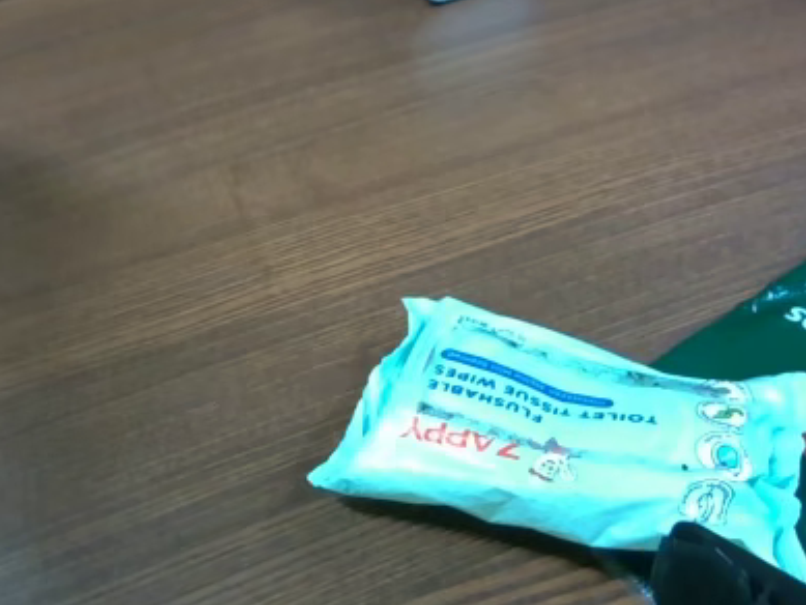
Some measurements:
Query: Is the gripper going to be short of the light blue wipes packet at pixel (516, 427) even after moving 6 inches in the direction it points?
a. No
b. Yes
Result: a
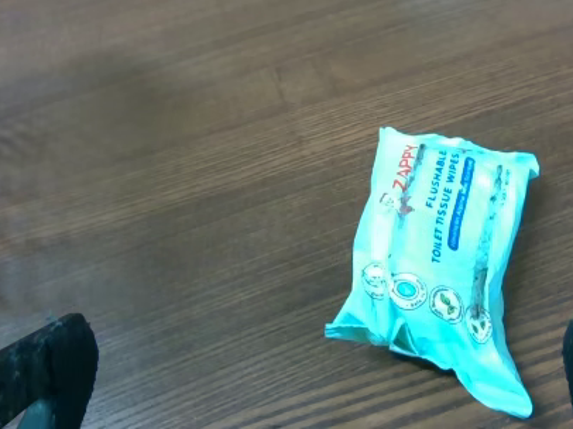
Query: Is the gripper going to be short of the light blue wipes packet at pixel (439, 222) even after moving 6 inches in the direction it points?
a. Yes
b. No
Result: b
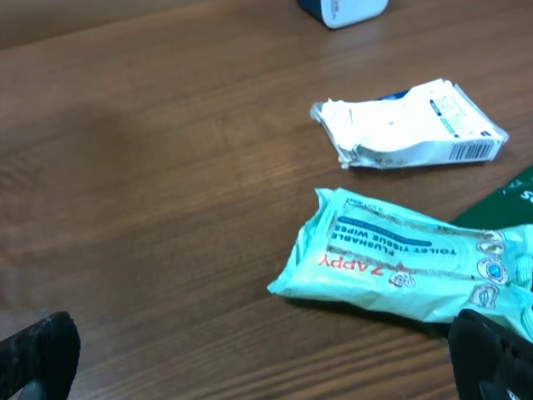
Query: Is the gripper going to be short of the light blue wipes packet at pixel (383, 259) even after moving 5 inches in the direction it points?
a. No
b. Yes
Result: a
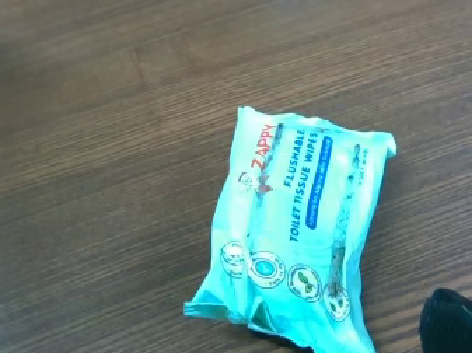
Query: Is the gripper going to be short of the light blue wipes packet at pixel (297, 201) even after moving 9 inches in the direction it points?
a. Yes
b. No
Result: b
